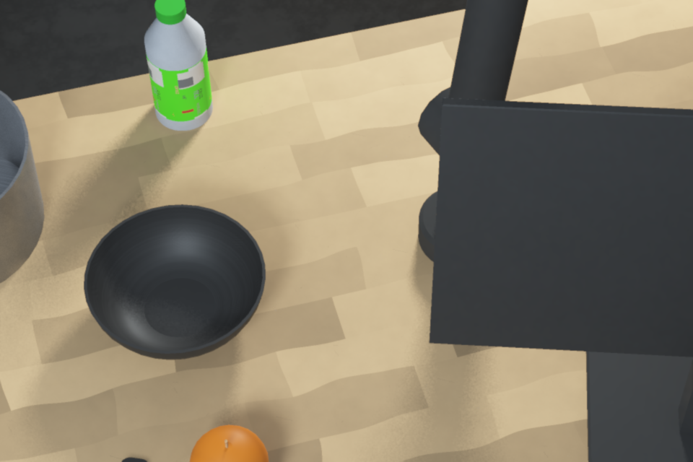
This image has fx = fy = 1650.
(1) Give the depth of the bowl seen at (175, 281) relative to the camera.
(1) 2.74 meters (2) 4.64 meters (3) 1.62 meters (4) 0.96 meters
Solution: 3
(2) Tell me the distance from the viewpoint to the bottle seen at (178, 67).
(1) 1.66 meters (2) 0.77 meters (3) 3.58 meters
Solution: 1
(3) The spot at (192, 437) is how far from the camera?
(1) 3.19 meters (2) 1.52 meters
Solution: 2
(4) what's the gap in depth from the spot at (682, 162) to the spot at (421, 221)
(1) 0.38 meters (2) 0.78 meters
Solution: 1
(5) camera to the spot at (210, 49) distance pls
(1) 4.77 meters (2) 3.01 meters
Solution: 2
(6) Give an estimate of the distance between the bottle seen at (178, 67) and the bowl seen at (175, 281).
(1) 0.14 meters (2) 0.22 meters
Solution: 2
